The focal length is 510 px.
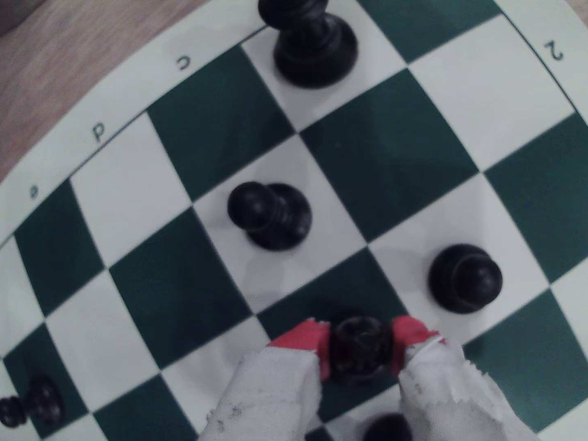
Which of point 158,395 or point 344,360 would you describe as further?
point 158,395

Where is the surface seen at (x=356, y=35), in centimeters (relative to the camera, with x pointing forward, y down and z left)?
(14.0, -5.5, -1.7)

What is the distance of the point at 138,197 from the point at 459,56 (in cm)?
10.6

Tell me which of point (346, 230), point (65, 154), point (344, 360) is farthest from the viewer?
point (65, 154)

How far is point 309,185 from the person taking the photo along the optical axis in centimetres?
13.9

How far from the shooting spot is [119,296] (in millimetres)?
150

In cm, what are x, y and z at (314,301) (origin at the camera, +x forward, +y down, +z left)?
(13.6, 2.2, -0.5)

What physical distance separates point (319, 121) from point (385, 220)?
34 millimetres

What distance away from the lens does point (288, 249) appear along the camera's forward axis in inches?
5.39

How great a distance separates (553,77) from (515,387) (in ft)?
0.299

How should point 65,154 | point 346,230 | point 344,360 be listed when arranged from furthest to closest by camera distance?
point 65,154, point 346,230, point 344,360

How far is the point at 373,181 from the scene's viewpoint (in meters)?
0.136

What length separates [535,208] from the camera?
0.125 m

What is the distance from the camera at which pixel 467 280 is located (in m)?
0.101

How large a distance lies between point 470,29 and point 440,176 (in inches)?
1.86

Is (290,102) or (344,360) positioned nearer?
(344,360)

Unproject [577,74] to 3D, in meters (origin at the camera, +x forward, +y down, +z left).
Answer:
(0.125, -0.045, -0.083)

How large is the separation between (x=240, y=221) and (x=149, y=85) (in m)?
0.071

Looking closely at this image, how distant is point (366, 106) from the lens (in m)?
0.138

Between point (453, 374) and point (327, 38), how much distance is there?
0.293 ft

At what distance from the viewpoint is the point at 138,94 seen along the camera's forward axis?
0.509 feet

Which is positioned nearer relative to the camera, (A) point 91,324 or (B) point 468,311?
(B) point 468,311

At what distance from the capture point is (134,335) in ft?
0.485
